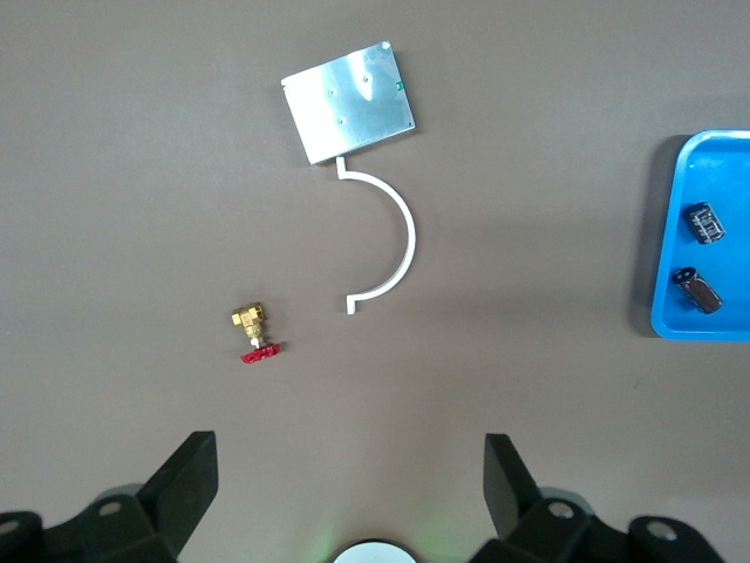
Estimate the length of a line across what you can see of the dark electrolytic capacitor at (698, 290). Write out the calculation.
True span: about 7.1 cm
Edge pixels: (679, 269), (716, 310)
Span in pixels = sqrt((716 - 679)^2 + (310 - 269)^2) = 55 px
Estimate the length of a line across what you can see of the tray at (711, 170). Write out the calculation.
True span: about 26.2 cm
Edge pixels: (700, 133), (700, 339)
Span in pixels = 339 - 133 = 206 px
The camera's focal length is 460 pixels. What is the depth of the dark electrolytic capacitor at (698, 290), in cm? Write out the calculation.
Depth = focal length * true span / span in pixels = 460 * 7.1 / 55 = 59.4 cm
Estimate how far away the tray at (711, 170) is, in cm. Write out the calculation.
Depth = focal length * true span / span in pixels = 460 * 26.2 / 206 = 58.5 cm
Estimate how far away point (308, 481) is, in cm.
67.9
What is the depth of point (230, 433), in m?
0.660
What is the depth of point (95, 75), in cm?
54.4
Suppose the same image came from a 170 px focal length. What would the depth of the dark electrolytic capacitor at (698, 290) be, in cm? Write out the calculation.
Depth = focal length * true span / span in pixels = 170 * 7.1 / 55 = 21.9 cm
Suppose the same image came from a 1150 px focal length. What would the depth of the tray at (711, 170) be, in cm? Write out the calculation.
Depth = focal length * true span / span in pixels = 1150 * 26.2 / 206 = 146.3 cm
